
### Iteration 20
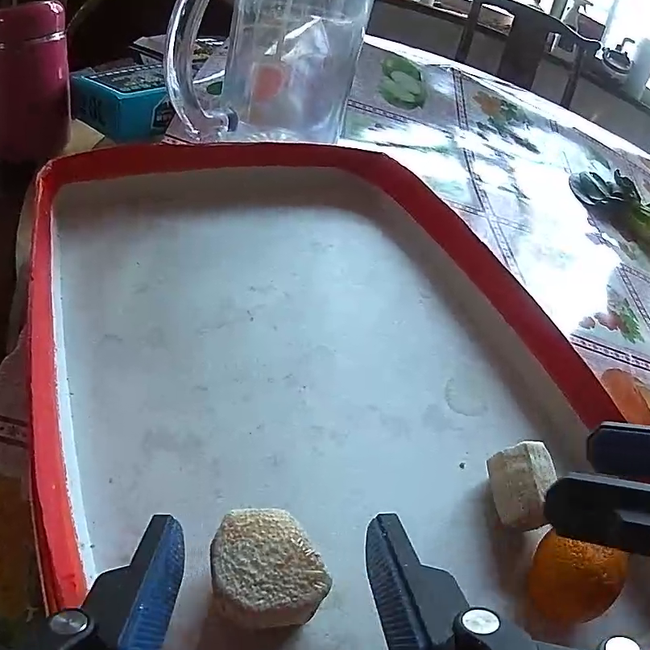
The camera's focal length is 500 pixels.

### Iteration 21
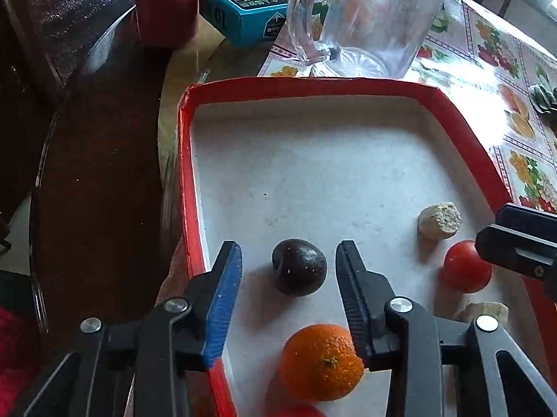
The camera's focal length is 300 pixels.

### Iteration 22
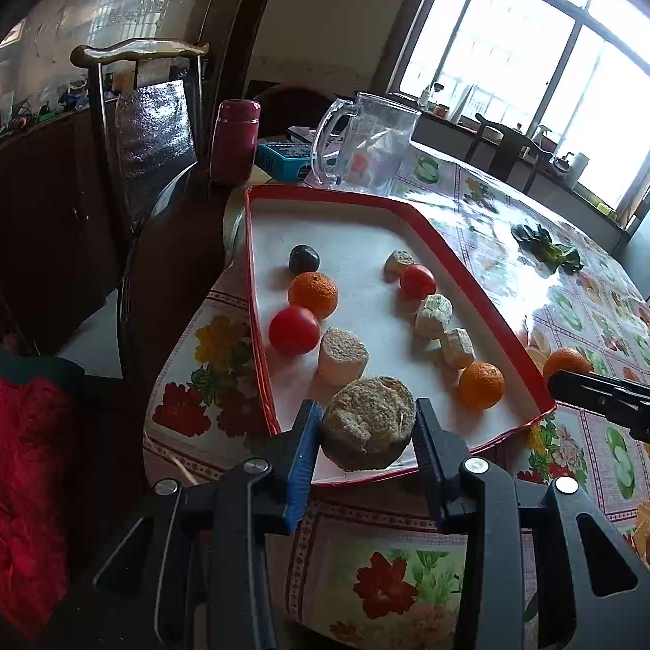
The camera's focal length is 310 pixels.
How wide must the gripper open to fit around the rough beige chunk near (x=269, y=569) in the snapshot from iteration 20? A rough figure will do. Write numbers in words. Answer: three centimetres
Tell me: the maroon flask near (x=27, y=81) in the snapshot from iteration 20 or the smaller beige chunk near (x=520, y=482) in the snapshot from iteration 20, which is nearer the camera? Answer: the smaller beige chunk
